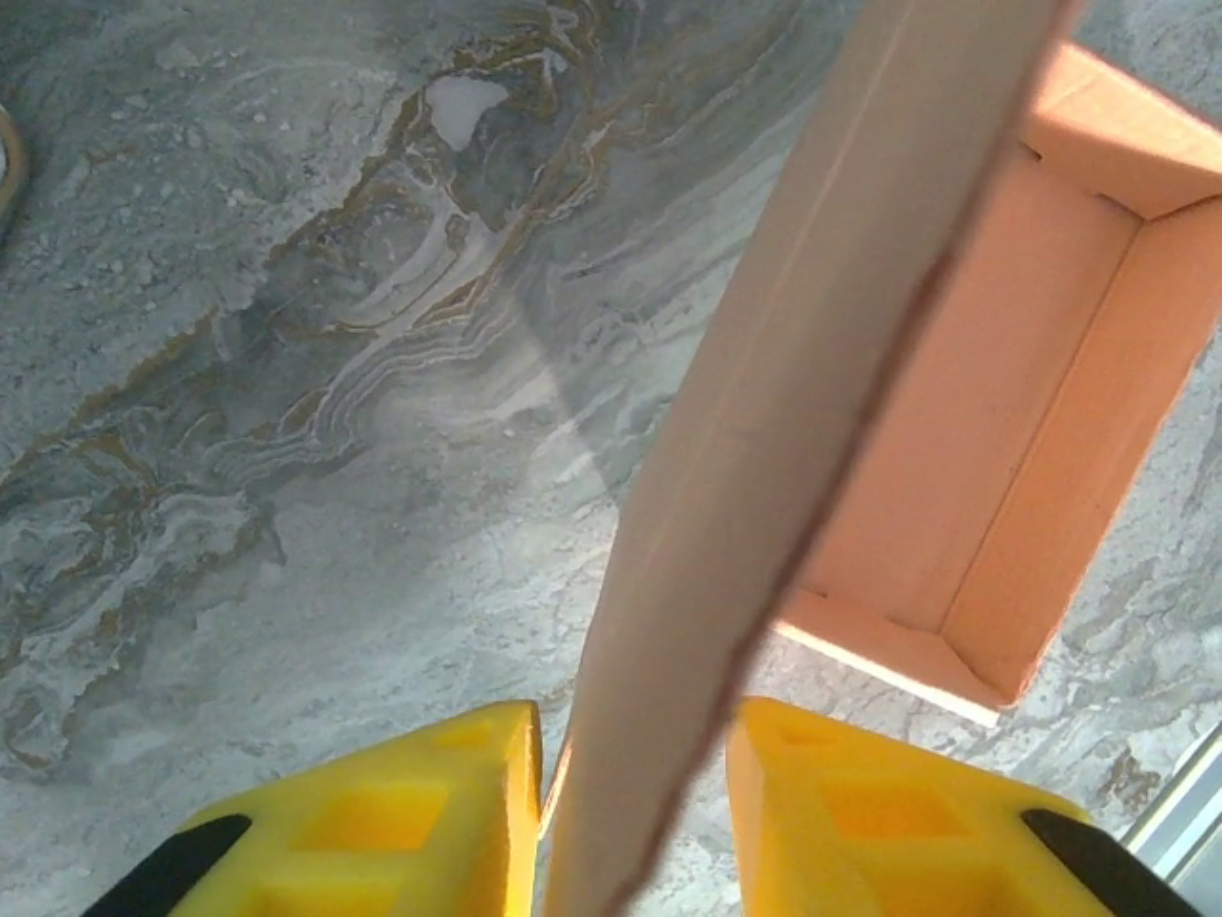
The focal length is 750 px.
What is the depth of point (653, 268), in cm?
20.9
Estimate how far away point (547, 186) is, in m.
0.206
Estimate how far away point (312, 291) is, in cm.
20.4
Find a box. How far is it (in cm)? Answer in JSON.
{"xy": [1066, 333], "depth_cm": 21.6}
